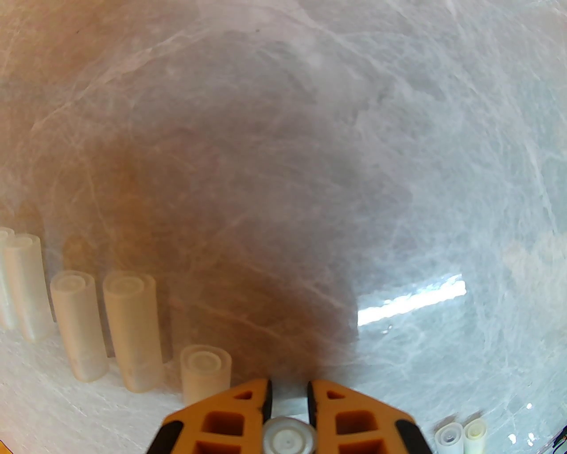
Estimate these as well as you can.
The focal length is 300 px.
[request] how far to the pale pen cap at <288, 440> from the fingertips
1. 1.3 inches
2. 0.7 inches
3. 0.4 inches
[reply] 1
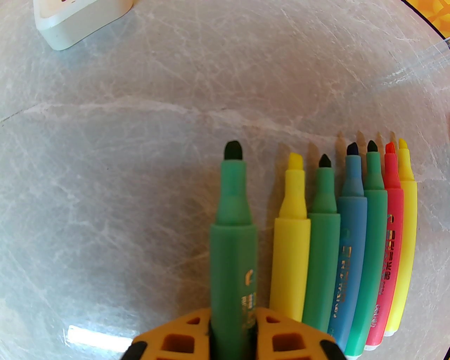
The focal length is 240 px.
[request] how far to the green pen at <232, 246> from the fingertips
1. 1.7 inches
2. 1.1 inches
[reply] 1
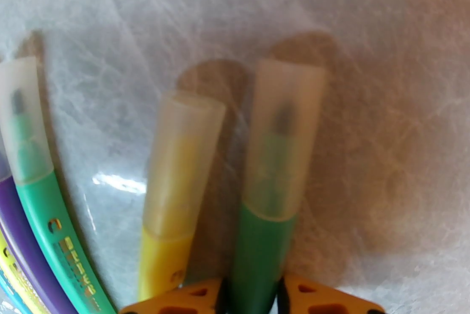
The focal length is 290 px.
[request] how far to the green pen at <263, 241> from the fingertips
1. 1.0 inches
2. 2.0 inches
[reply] 1
